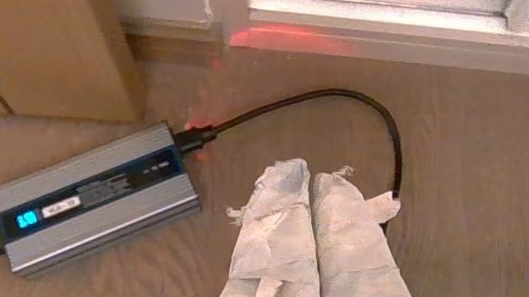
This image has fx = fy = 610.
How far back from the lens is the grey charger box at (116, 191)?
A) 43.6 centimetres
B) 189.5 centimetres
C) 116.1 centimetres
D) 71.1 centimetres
D) 71.1 centimetres

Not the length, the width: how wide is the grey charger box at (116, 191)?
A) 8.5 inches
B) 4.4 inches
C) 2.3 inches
B) 4.4 inches

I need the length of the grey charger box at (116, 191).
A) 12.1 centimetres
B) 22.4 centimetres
B) 22.4 centimetres

